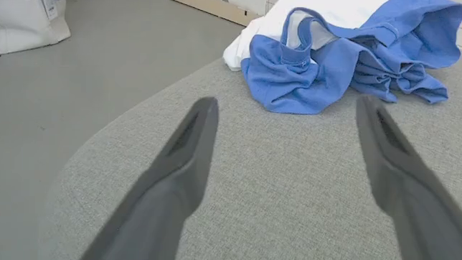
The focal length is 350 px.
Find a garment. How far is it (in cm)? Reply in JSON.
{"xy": [356, 35], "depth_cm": 38.5}
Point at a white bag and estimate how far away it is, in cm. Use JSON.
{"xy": [6, 17], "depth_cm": 104.6}
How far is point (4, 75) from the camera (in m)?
1.024
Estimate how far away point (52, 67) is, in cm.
107.8
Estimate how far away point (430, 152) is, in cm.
31.5
